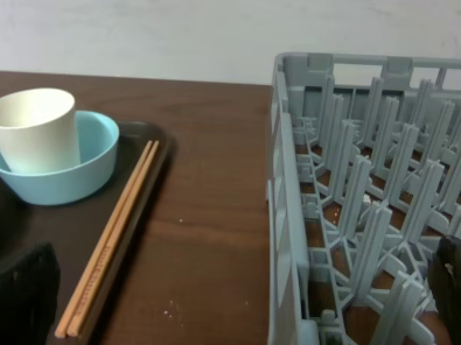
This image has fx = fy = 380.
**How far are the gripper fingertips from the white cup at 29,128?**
around 279 mm

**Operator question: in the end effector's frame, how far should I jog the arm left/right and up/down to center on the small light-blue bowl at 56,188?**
left by 167 mm / down by 116 mm

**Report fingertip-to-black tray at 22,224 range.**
around 310 mm

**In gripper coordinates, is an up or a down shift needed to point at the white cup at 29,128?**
down

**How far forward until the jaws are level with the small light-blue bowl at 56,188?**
around 218 mm

